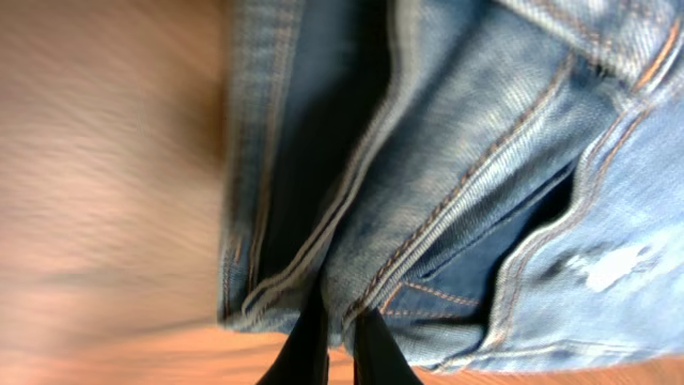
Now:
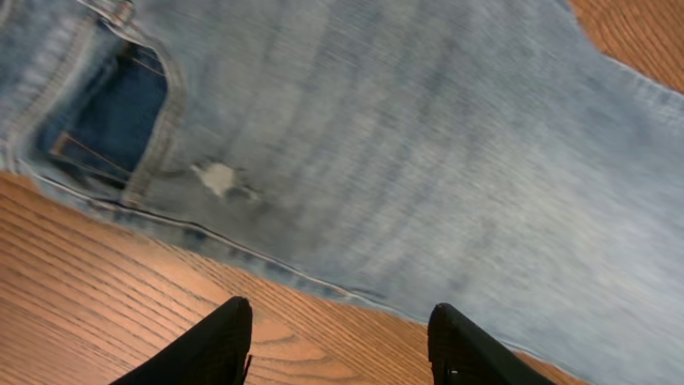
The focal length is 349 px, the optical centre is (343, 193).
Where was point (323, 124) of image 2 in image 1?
out of view
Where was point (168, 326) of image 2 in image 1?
out of view
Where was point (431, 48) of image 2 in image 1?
out of view
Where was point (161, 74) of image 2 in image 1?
out of view
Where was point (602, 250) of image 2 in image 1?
out of view
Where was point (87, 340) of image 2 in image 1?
out of view
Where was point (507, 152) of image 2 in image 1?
out of view
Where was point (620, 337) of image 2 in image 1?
out of view
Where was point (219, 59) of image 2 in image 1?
out of view
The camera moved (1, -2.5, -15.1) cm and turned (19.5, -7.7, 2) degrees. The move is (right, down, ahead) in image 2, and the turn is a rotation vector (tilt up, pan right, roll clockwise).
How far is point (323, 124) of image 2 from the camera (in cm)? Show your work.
In image 1: out of view, so can't triangulate
Depth ≈ 21.4 cm
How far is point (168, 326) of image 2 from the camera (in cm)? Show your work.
In image 1: out of view, so can't triangulate
Depth ≈ 23.1 cm
